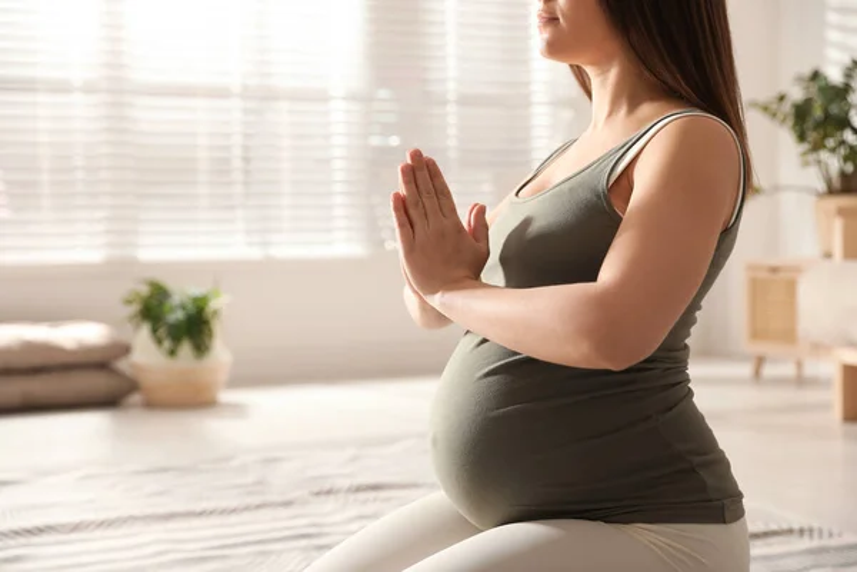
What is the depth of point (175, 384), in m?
4.438
